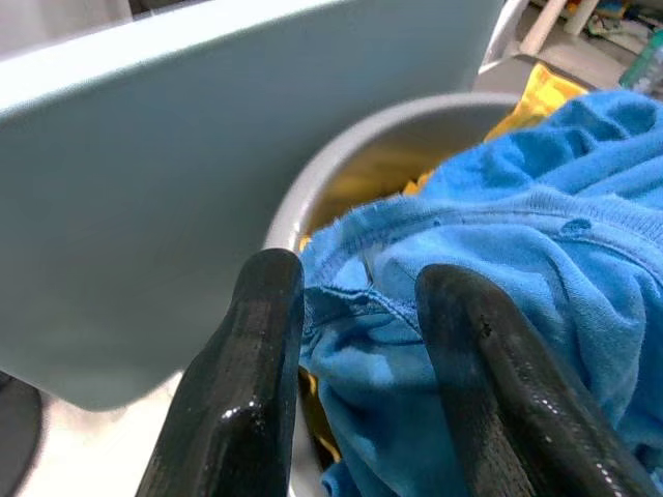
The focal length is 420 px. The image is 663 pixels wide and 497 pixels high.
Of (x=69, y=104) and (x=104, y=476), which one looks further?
(x=104, y=476)

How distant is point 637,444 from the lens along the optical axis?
10.6 cm

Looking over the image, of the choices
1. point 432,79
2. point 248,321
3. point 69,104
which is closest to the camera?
point 248,321

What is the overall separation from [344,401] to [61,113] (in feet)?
0.500

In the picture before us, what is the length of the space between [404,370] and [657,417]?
0.207 feet

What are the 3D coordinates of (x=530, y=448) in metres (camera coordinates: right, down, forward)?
(0.027, 0.028, 0.057)

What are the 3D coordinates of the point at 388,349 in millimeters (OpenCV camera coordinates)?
(16, 30, 123)

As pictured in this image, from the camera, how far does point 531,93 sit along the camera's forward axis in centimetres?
25.7

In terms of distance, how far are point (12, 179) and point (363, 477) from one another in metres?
0.169

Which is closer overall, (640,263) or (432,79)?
(640,263)

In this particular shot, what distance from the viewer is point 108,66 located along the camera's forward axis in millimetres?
167

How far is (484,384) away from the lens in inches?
2.62

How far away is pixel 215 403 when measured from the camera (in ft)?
0.188

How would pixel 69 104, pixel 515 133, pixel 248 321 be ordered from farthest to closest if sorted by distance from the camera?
1. pixel 515 133
2. pixel 69 104
3. pixel 248 321

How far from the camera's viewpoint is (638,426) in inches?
4.13

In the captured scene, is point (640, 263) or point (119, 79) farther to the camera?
point (119, 79)

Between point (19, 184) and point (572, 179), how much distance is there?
0.233 metres

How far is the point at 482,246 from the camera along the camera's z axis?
5.33 inches

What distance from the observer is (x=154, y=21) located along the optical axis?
17.7 centimetres

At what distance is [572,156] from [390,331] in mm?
149

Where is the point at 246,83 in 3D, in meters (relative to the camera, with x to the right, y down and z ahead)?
(-0.046, -0.085, 0.215)

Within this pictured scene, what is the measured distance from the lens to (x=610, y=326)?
0.096 metres
